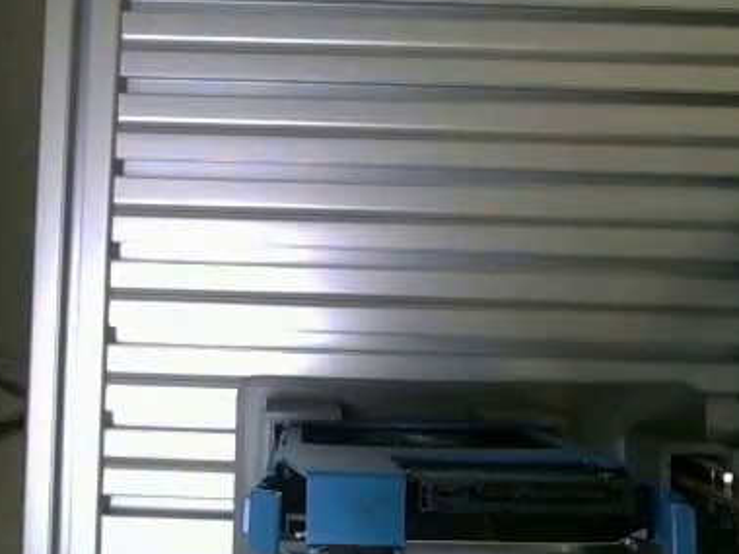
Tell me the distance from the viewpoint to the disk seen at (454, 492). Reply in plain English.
About 20.6 centimetres.

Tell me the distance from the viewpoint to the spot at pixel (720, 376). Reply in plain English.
About 37.1 centimetres.

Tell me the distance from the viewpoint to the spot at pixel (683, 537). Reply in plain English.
About 19.9 centimetres.

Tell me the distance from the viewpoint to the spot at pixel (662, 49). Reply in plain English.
About 37.4 centimetres.

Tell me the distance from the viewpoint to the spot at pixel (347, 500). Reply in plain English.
About 19.8 centimetres.

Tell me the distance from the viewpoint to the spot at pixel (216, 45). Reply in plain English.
About 36.2 centimetres.

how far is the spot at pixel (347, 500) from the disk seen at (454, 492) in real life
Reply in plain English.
It's about 2.9 centimetres.

